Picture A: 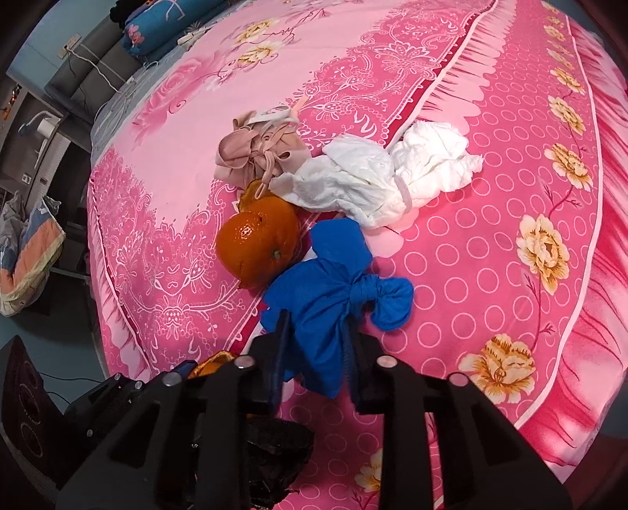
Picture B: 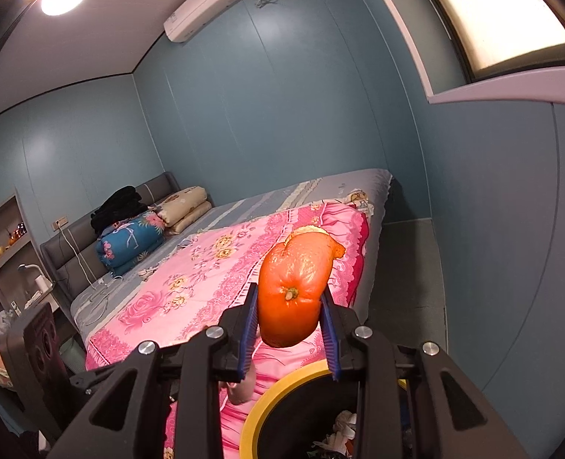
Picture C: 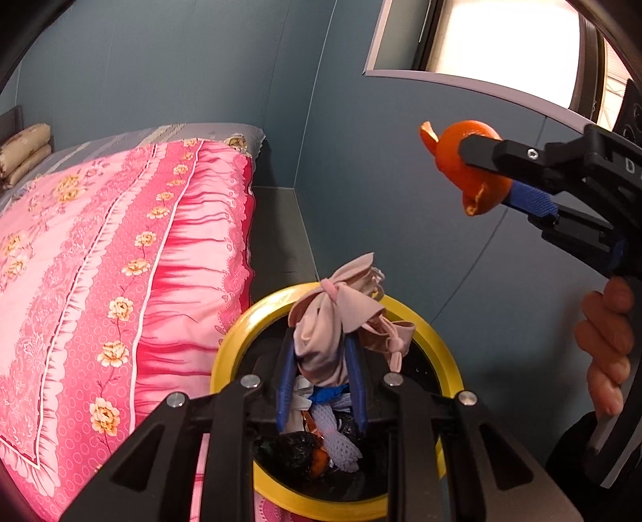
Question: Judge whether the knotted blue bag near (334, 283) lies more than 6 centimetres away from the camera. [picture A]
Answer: yes

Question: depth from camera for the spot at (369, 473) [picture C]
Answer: It's roughly 28.3 centimetres from the lens.

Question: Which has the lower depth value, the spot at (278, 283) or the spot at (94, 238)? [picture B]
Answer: I'd say the spot at (278, 283).

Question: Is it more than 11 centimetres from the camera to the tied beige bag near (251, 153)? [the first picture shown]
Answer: yes

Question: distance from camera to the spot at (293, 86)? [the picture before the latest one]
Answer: It's roughly 146.2 centimetres from the lens.

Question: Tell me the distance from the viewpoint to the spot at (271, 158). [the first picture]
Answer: That's 14.1 centimetres.

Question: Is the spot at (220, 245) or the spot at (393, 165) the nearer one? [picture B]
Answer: Should be the spot at (220, 245).

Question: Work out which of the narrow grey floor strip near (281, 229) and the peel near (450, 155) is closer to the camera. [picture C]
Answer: The peel is closer to the camera.

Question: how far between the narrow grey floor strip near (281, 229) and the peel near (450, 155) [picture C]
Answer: Close to 126.6 centimetres.

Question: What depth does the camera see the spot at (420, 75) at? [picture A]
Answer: That's 16.9 centimetres.

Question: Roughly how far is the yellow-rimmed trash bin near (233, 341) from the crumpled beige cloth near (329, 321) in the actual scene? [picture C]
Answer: About 15.0 centimetres apart.

